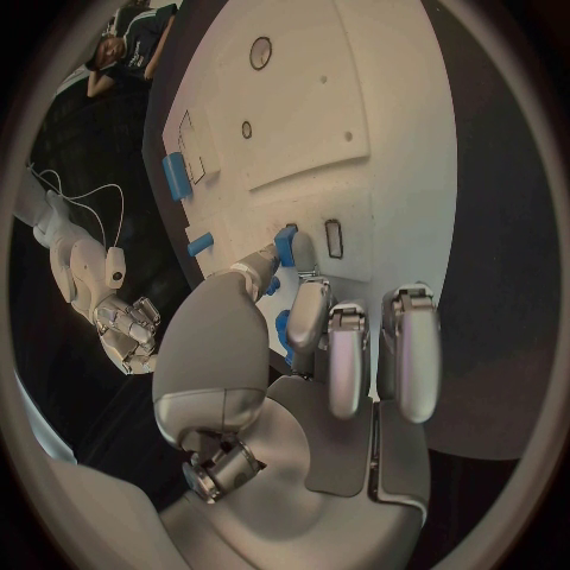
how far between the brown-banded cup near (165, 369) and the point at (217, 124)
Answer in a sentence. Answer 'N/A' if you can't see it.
N/A
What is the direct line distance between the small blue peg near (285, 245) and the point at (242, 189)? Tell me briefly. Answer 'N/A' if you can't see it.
76 mm
